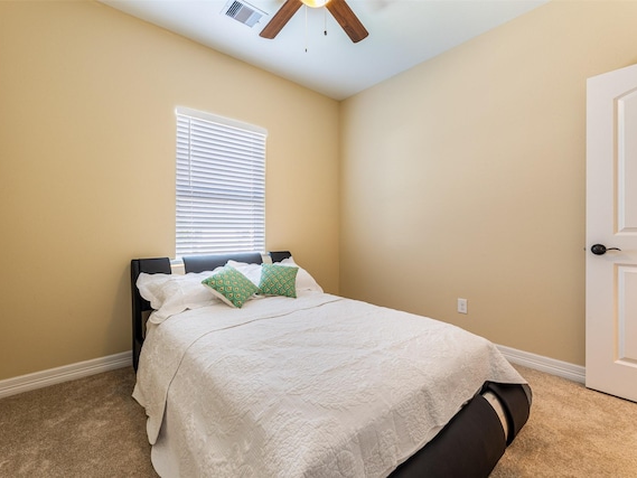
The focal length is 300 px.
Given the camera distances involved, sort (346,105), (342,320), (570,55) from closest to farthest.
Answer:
(342,320)
(570,55)
(346,105)

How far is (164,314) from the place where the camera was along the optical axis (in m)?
1.87

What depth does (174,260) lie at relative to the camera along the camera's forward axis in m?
2.53

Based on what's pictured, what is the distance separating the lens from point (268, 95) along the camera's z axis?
10.3 ft

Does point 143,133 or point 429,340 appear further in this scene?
point 143,133

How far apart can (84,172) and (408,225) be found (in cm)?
281

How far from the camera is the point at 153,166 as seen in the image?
2.45 meters

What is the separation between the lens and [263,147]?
122 inches

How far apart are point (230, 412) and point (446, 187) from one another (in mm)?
2544

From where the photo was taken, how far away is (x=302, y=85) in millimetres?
3402

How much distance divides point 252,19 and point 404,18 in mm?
1199

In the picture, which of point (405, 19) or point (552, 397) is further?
point (405, 19)

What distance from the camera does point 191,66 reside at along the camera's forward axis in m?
2.63

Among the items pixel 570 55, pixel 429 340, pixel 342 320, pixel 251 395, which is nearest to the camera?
pixel 251 395

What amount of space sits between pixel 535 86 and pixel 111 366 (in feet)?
12.8

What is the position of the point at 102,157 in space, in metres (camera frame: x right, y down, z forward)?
(-1.62, -0.62, 2.23)

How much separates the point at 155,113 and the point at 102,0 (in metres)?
0.81

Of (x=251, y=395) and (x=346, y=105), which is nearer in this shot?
(x=251, y=395)

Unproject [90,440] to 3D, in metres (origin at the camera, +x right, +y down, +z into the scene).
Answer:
(-1.17, 1.03, 1.52)

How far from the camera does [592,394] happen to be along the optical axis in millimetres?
1917

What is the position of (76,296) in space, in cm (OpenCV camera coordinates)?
(-176, 41, 215)

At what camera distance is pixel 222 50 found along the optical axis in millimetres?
2763

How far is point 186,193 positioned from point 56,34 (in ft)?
4.37
